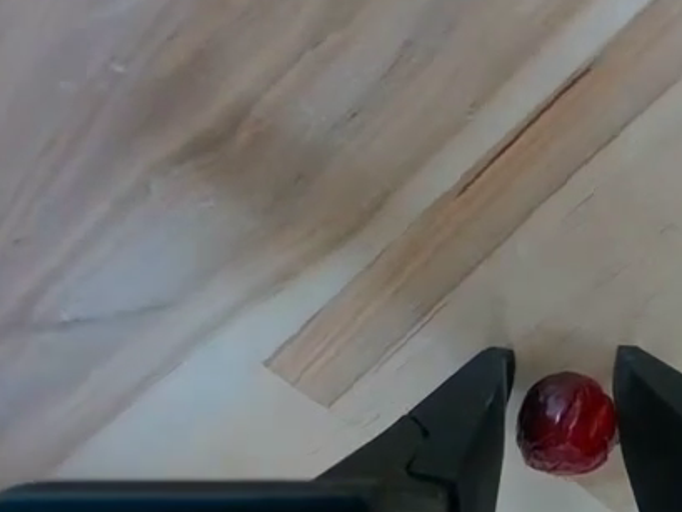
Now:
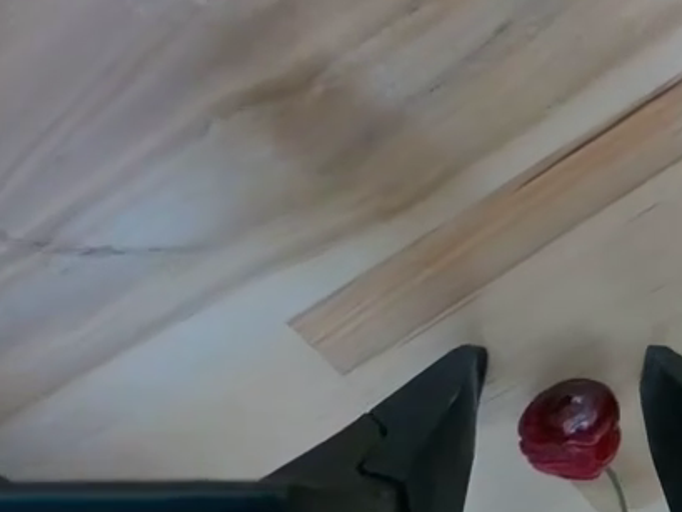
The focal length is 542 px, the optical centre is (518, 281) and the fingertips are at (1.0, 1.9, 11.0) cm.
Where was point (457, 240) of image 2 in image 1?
[410, 256]
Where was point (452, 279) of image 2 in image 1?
[412, 296]
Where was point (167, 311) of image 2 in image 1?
[148, 369]
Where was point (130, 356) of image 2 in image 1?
[121, 420]
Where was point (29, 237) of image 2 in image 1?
[5, 320]
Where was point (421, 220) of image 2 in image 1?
[369, 244]
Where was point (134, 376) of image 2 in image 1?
[127, 440]
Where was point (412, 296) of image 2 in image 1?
[378, 318]
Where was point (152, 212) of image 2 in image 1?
[117, 278]
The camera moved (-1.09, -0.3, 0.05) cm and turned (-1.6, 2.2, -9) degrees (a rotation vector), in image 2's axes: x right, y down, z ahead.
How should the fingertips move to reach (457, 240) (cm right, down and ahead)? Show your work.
Match in image 1: (410, 256)
Lens distortion: small
Corrected for the turn = (410, 256) rotated by (1.6, -2.2, 9) degrees = (395, 222)
Disparity in x = 395 - 457 = -62 px
Pixels from centre = 395 - 518 = -123 px
Depth = (focal length * move right - pixels from centre * move ahead) / disparity = (542 * (-1.09) - (-123) * 0.05) / (-62) = (-590.78 - (-6.15)) / (-62) = -584.63 / (-62) = 9.4 cm
Right of the camera = (x - centre x) * depth / focal length = (457 - 518) * 9.4 / 542 = -1.1 cm
Down from the camera = (y - centre y) * depth / focal length = (240 - 281) * 9.4 / 542 = -0.7 cm
From the fingertips = (right, down, depth) - fingertips = (-1.1, -0.7, 9.4) - (1.0, 1.9, 11.0) = (-2.1, -2.6, -1.6) cm
If I closed now, would that point be between the fingertips? no
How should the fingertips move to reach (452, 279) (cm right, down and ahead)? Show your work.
Match in image 1: (412, 296)
Lens distortion: small
Corrected for the turn = (412, 296) rotated by (1.6, -2.2, 9) degrees = (390, 262)
Disparity in x = 390 - 452 = -62 px
Pixels from centre = 390 - 518 = -128 px
Depth = (focal length * move right - pixels from centre * move ahead) / disparity = (542 * (-1.09) - (-128) * 0.05) / (-62) = (-590.78 - (-6.4)) / (-62) = -584.38 / (-62) = 9.4 cm
Right of the camera = (x - centre x) * depth / focal length = (452 - 518) * 9.4 / 542 = -1.1 cm
Down from the camera = (y - centre y) * depth / focal length = (279 - 281) * 9.4 / 542 = 0.0 cm
From the fingertips = (right, down, depth) - fingertips = (-1.1, 0.0, 9.4) - (1.0, 1.9, 11.0) = (-2.1, -1.9, -1.6) cm
If I closed now, would that point be between the fingertips? no
